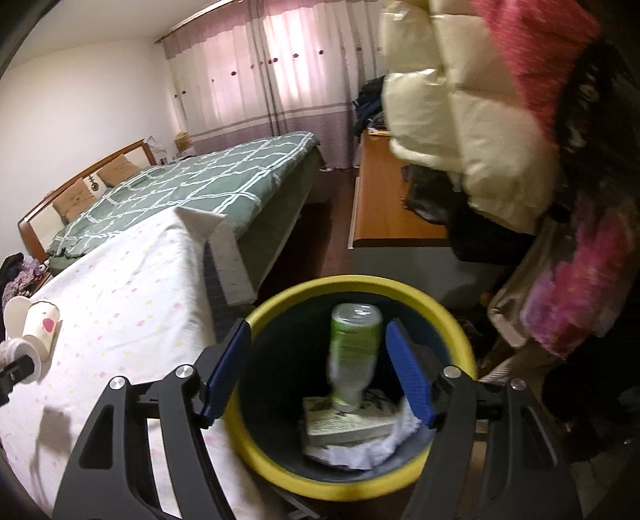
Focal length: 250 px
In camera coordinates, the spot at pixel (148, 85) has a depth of 2005 millimetres.
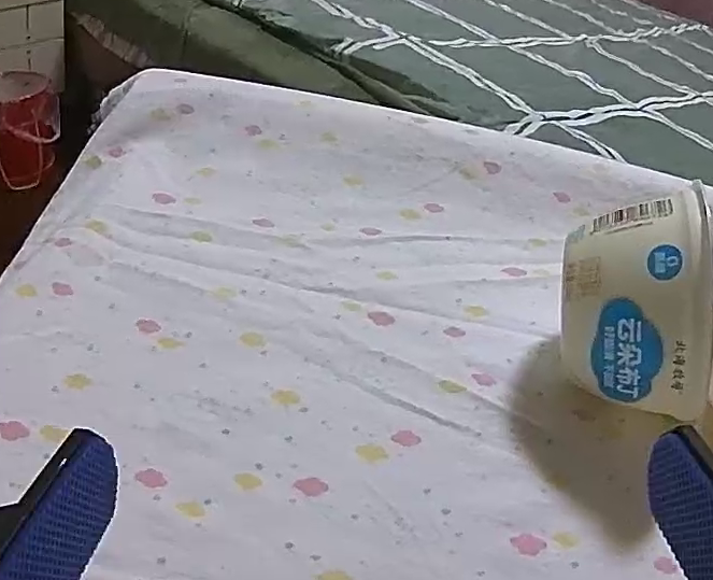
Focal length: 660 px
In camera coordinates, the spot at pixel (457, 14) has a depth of 1401 millimetres.
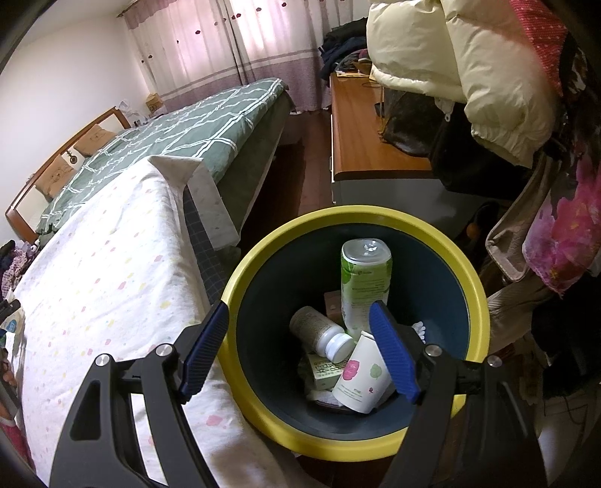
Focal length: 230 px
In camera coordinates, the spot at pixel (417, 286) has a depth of 233 millimetres.
